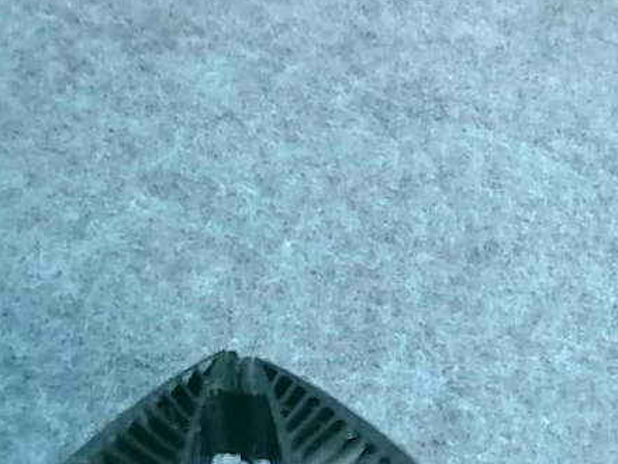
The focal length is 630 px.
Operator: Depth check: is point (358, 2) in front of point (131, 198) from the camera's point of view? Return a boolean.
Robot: False
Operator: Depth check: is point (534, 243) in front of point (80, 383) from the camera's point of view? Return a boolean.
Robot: False
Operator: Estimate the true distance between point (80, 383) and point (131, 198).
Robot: Approx. 4.5 centimetres
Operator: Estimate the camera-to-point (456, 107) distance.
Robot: Approx. 18.8 centimetres
